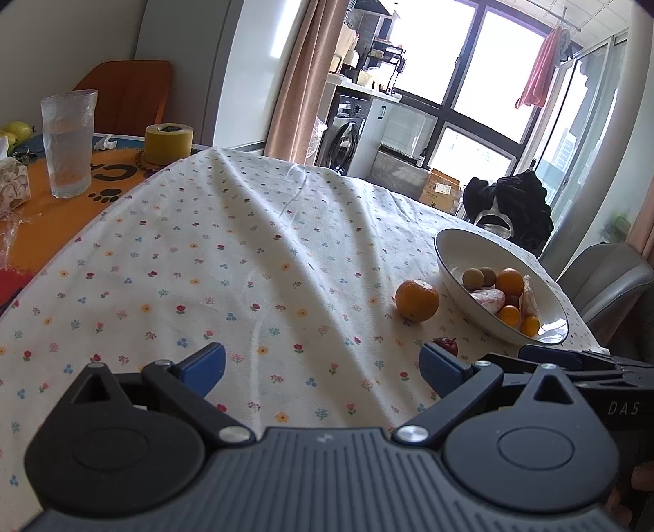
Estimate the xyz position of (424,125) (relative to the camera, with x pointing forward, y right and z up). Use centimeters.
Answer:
(247.7, 93.7, 136.4)

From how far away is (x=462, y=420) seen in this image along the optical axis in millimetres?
66

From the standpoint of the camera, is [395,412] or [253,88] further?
[253,88]

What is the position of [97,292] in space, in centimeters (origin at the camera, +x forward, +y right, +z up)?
(18.0, -16.8, -1.4)

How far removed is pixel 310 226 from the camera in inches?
13.64

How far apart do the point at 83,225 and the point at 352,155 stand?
2015mm

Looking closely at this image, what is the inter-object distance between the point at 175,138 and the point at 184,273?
0.27 m

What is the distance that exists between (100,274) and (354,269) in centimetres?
23.4

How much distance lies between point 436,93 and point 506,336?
9.153 feet

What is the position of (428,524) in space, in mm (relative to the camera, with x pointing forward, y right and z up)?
(34, 17, -41)

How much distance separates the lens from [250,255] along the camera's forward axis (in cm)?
27.1

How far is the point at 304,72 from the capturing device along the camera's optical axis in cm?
100.2

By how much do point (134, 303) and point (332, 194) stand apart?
33.2 centimetres

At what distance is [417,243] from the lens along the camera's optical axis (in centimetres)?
38.9

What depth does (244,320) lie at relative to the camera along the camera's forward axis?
210mm

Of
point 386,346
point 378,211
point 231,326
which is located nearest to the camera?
point 231,326

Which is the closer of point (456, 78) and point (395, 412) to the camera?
point (395, 412)

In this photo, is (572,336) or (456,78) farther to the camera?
(456,78)

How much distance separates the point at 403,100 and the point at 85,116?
280.1cm

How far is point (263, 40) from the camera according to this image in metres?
0.78

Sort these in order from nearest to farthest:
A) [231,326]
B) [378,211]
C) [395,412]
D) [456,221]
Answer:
[395,412], [231,326], [378,211], [456,221]

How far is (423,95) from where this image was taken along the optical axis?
2.35 meters

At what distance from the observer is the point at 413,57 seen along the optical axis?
7.249 feet
